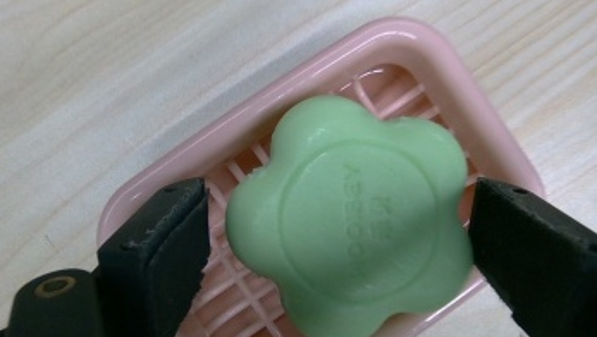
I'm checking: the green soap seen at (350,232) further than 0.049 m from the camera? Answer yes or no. yes
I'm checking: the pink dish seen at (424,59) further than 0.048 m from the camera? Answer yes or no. yes
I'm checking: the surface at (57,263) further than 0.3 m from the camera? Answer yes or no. no
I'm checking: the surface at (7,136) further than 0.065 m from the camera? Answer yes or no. yes
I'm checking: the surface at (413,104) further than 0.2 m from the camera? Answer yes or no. no
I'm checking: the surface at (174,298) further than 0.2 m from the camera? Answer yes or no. no
